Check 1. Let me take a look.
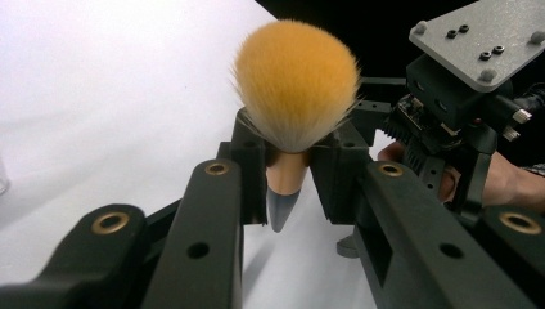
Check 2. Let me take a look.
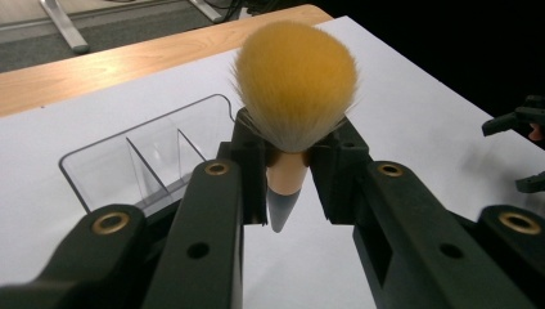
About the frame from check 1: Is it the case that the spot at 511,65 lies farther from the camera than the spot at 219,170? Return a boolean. True
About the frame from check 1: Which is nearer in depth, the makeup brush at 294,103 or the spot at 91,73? The makeup brush at 294,103
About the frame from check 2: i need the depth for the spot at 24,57 1147 mm
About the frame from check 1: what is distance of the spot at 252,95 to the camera 81 mm
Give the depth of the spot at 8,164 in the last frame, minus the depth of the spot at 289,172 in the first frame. 154 mm
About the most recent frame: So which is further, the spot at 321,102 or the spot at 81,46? The spot at 81,46
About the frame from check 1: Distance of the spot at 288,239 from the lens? 246 mm
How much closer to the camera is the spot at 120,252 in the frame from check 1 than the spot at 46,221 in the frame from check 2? 189 mm
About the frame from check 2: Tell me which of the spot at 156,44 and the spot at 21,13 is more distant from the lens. The spot at 21,13
